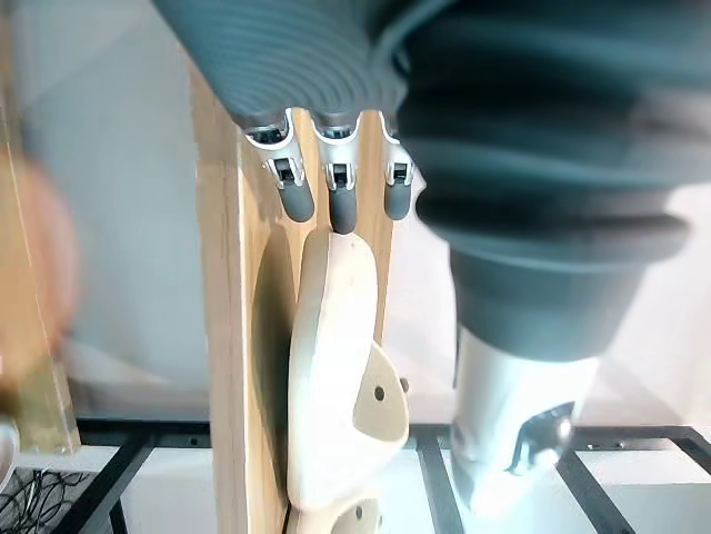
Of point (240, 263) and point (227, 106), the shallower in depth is point (227, 106).
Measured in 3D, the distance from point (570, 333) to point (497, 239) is 0.9 inches.
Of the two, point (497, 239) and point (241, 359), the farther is point (241, 359).
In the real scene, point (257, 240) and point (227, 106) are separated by 2.0 inches, point to point.
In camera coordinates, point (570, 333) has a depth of 2.3 inches.
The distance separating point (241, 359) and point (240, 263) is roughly 1.4 inches.
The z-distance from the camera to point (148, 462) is 18.5 inches.
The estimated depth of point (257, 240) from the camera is 4.8 inches.
